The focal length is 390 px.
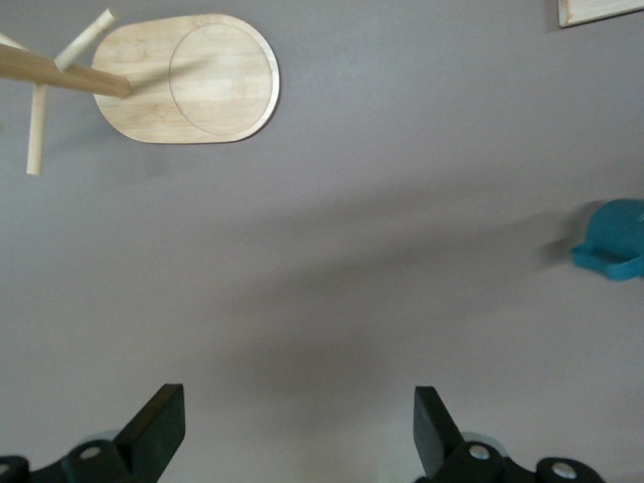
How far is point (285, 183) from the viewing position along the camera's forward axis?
48.1 cm

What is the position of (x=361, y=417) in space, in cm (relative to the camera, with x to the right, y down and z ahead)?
(5.4, 25.3, 57.4)

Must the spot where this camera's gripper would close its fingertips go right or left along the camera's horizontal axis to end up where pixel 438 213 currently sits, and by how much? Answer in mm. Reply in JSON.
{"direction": "right", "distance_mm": 151}

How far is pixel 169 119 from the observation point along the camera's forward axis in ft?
1.50

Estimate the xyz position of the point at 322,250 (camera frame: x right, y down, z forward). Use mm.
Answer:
(-3, 5, 504)

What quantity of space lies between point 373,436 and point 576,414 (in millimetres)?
295

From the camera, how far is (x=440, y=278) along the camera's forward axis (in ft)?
1.67

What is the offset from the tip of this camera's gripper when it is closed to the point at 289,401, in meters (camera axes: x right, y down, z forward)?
(-0.042, 0.167, 0.406)

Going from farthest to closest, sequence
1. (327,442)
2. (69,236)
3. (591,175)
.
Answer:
(327,442)
(69,236)
(591,175)

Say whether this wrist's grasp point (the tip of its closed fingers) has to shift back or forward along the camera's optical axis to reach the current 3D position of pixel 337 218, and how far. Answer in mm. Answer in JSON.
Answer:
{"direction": "forward", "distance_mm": 327}

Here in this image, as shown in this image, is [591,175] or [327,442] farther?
[327,442]

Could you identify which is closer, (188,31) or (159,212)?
(188,31)

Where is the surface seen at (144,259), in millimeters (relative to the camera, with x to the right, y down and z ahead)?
(-240, 18, 515)

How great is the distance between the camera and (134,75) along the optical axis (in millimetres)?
444

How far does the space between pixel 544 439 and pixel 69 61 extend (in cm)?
74.4

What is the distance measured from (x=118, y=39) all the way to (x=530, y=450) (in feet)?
2.55

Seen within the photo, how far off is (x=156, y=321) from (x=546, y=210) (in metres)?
0.53

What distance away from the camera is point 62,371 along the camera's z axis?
0.57 meters

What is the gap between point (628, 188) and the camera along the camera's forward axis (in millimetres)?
469

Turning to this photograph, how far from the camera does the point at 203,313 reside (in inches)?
21.04

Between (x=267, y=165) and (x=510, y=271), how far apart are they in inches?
13.33

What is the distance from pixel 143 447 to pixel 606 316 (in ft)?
1.93

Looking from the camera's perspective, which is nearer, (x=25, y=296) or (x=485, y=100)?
(x=485, y=100)

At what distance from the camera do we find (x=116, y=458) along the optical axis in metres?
0.10

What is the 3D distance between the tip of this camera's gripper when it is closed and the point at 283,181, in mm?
349

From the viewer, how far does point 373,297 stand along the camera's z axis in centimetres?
52.0

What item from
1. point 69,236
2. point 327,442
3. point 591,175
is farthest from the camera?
point 327,442
